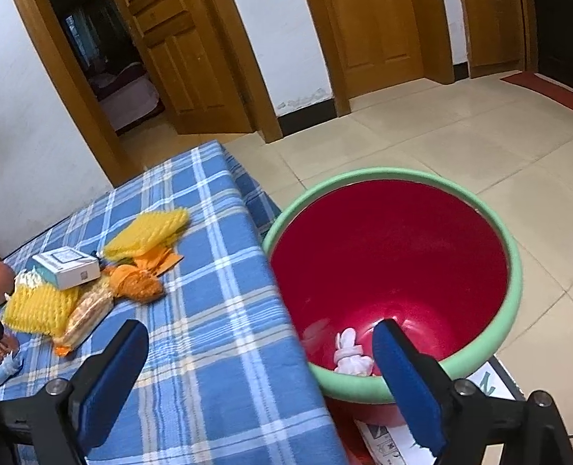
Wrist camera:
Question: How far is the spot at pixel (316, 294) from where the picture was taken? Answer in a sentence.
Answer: The depth of the spot at pixel (316, 294) is 0.41 m.

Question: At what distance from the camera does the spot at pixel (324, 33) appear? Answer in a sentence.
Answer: The spot at pixel (324, 33) lies at roughly 1.41 m from the camera.

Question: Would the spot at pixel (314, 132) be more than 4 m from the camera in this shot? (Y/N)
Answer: N

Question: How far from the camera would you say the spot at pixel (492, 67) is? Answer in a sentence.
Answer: From the look of it, the spot at pixel (492, 67) is 1.80 m from the camera.

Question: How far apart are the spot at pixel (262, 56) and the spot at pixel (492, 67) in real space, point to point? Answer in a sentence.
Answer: The Euclidean distance from the spot at pixel (262, 56) to the spot at pixel (492, 67) measures 1.83 m.

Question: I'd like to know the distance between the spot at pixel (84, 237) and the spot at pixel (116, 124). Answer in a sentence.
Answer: Between the spot at pixel (84, 237) and the spot at pixel (116, 124), the distance is 3.18 m.

